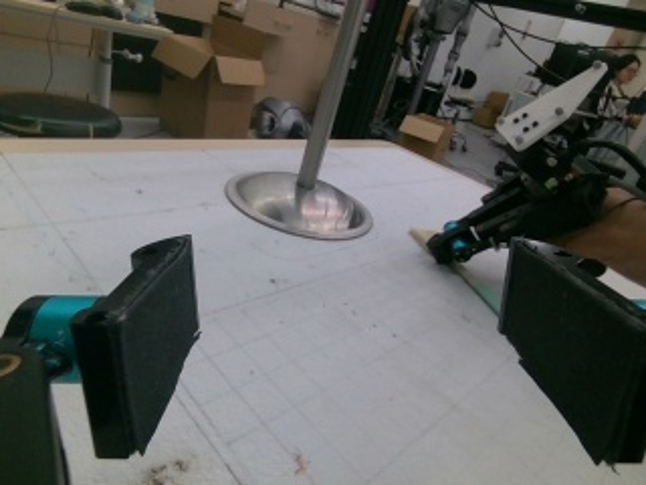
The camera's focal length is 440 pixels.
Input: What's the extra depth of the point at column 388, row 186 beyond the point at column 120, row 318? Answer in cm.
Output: approximately 50.9 centimetres
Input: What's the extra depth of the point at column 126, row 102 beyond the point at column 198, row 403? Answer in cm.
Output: approximately 223.7 centimetres
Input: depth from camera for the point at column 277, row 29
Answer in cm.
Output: approximately 275.2 centimetres
